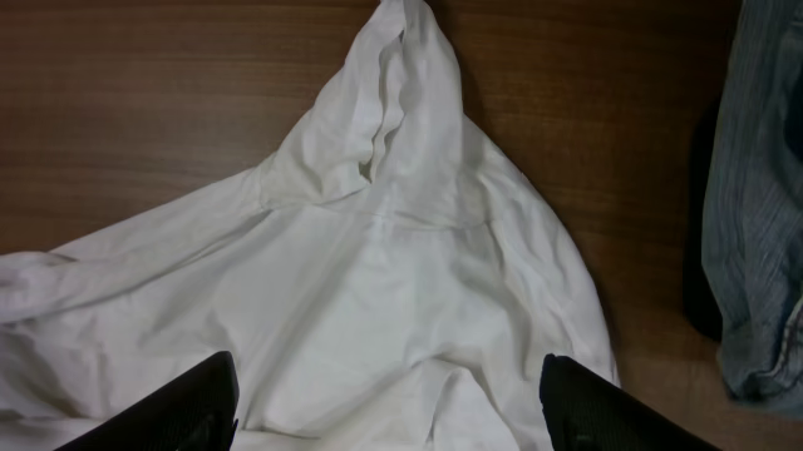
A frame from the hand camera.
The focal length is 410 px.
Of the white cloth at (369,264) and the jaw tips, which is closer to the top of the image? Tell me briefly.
The white cloth at (369,264) is nearer the top of the image than the jaw tips.
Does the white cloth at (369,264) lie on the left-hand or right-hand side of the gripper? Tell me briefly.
Hmm, left.
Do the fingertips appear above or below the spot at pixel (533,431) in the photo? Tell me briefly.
The fingertips appear above the spot at pixel (533,431) in the photo.
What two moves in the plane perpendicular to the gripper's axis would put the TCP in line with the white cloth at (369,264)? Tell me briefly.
Move 20 mm left and 70 mm down.
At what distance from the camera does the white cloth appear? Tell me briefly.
279 mm from the camera.
